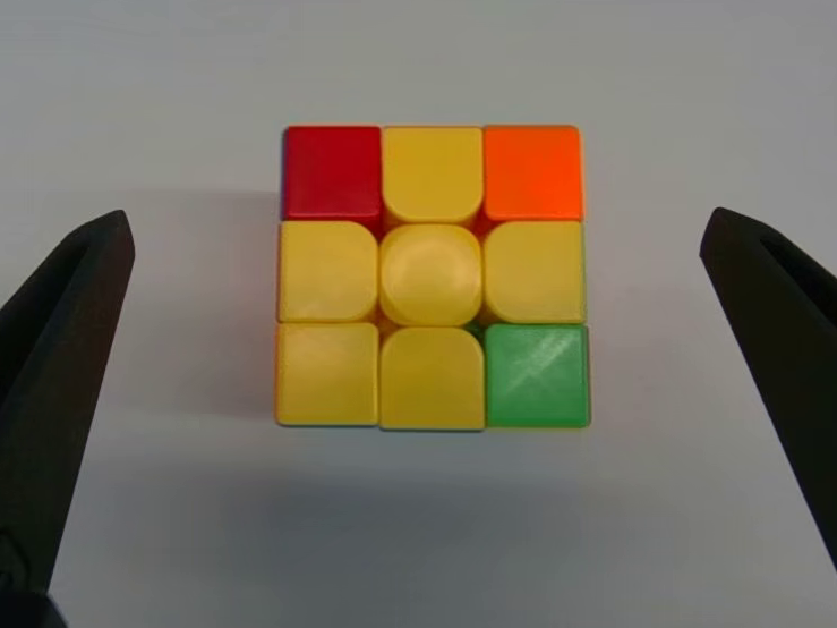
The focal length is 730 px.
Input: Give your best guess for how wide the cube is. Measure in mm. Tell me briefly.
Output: Somewhere near 19 millimetres.
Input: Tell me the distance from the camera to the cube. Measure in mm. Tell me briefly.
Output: It's about 138 millimetres away.
